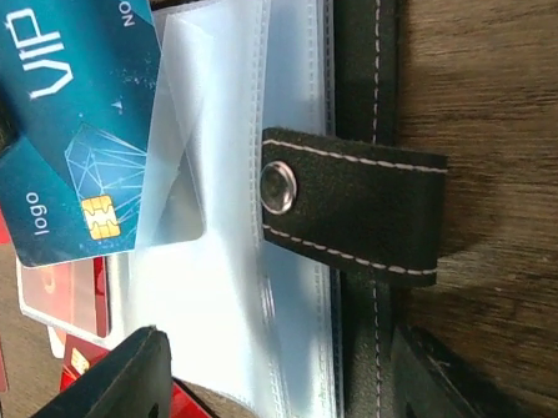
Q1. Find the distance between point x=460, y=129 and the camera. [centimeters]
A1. 8.7 cm

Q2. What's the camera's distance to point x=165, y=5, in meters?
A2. 0.129 m

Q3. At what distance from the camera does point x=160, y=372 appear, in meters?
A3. 0.095 m

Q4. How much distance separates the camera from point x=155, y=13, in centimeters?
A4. 12.2 cm

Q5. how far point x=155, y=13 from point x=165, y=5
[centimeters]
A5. 0.9 cm

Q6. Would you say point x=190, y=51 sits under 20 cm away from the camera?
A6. yes

